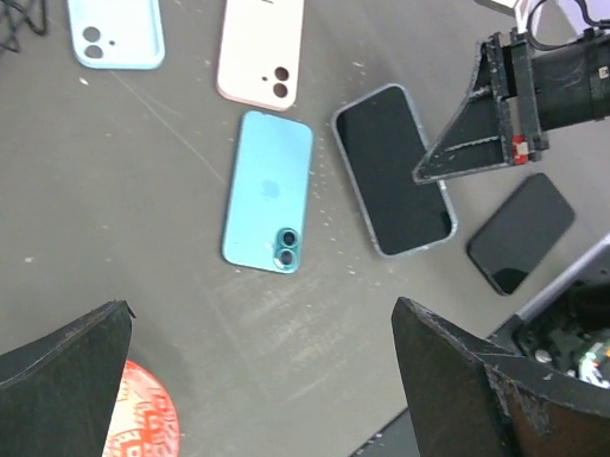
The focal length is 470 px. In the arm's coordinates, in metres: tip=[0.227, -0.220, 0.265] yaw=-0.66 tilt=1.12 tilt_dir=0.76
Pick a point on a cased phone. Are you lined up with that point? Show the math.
Cased phone: at (259, 56)
Spot straight below the gripper: (173, 341)
Gap right in the image ≈ 0.066 m
Gap up in the image ≈ 0.267 m
Image right, in the arm's axes = (cos(yaw), sin(yaw)) = (cos(-0.66), sin(-0.66)) = (0.790, -0.613)
Image up, in the arm's axes = (-sin(yaw), cos(yaw)) = (0.613, 0.790)
Move = gap right * image right + gap up * image up = 0.066 * (0.790, -0.613) + 0.267 * (0.613, 0.790) = (0.216, 0.170) m
Goal = tip + move = (0.227, -0.220) + (0.216, 0.170) = (0.443, -0.050) m
Distance to move = sqrt(0.216^2 + 0.170^2) = 0.275 m
Lined up (within 0.02 m)? 0.275 >= 0.02, so no
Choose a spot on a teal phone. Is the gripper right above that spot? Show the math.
Teal phone: at (275, 145)
Spot straight below the gripper: (173, 341)
Gap right in the image ≈ 0.085 m
Gap up in the image ≈ 0.181 m
Image right, in the arm's axes = (cos(yaw), sin(yaw)) = (cos(-0.66), sin(-0.66)) = (0.790, -0.613)
Image up, in the arm's axes = (-sin(yaw), cos(yaw)) = (0.613, 0.790)
Move = gap right * image right + gap up * image up = 0.085 * (0.790, -0.613) + 0.181 * (0.613, 0.790) = (0.178, 0.091) m
Goal = tip + move = (0.227, -0.220) + (0.178, 0.091) = (0.405, -0.129) m
Distance to move = sqrt(0.178^2 + 0.091^2) = 0.200 m
Lined up (within 0.02 m)? 0.200 >= 0.02, so no
